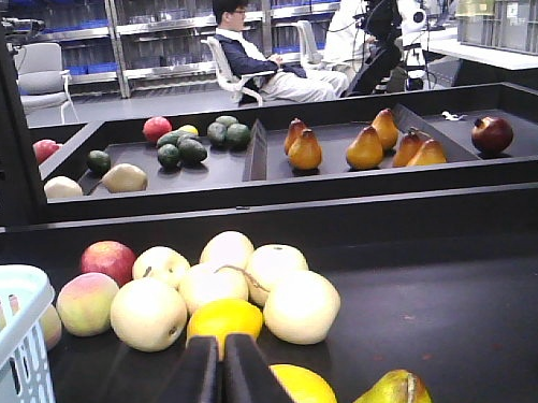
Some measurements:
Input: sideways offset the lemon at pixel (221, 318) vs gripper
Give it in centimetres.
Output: 0.8 to the right
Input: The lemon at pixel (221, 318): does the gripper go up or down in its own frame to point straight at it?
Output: down
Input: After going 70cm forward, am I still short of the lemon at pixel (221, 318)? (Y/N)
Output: N.
